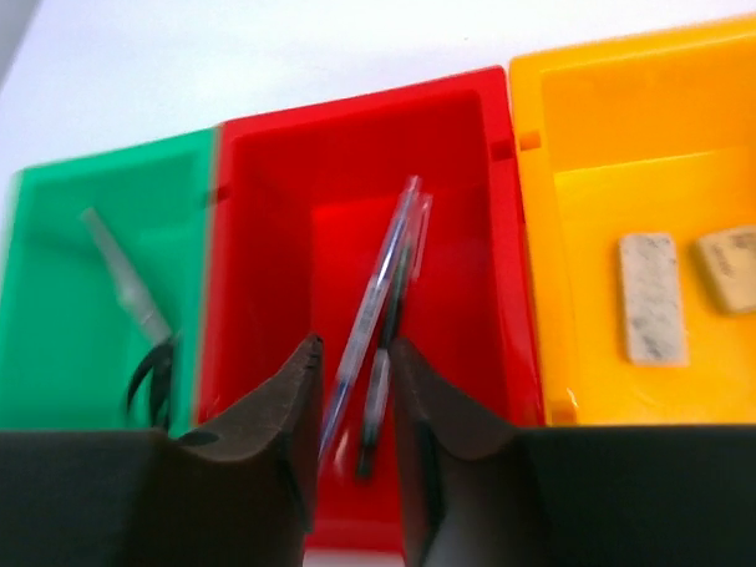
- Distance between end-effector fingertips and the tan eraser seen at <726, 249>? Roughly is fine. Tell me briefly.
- 15cm in a straight line.
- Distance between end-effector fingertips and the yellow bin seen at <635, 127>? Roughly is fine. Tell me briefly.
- 15cm in a straight line.
